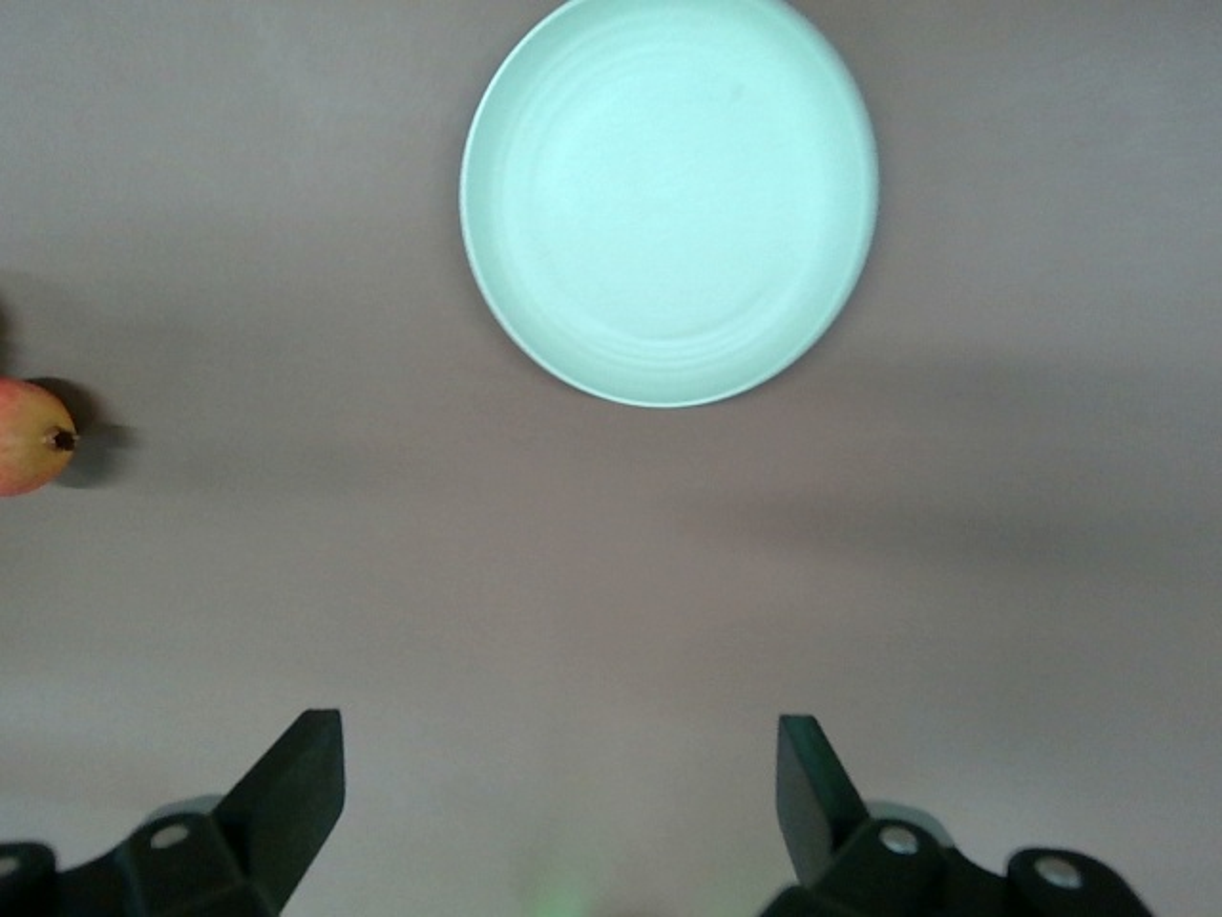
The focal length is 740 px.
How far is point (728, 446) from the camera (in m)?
0.474
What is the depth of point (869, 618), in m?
0.505
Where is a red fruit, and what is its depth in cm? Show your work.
Pixel: (35, 425)
Edges: (38, 386), (38, 486)
Size in the image = 486 - 386 = 100 px
Physical size: about 6.4 cm
Distance from the camera = focal length * physical size / size in the image = 740 * 6.4 / 100 = 47.4 cm
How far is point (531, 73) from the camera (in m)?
0.399
